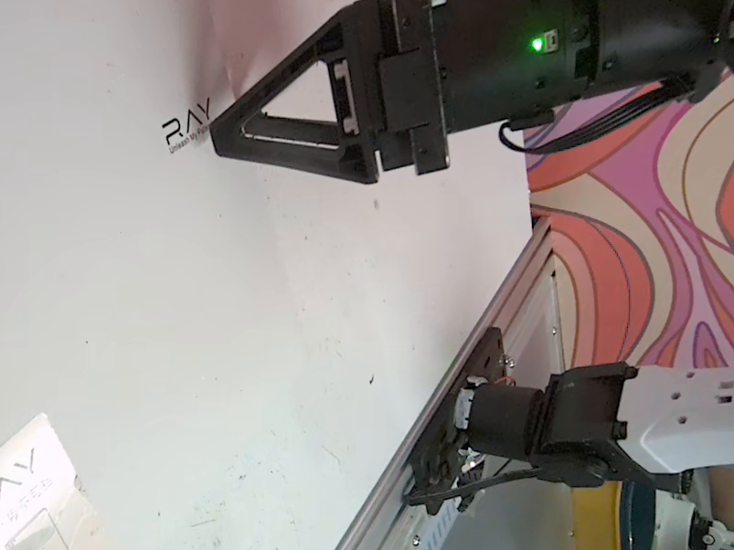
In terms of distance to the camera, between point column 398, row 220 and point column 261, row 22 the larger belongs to point column 398, row 220.
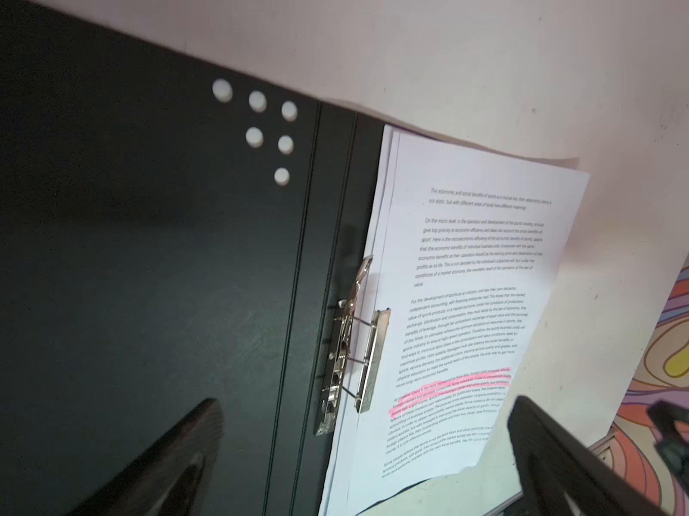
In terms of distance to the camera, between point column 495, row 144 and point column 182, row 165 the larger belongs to point column 495, row 144.
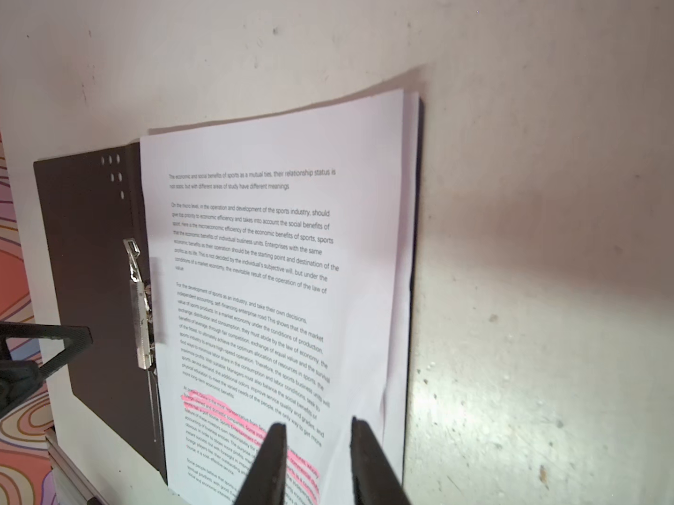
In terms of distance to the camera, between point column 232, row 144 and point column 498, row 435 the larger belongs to point column 232, row 144.
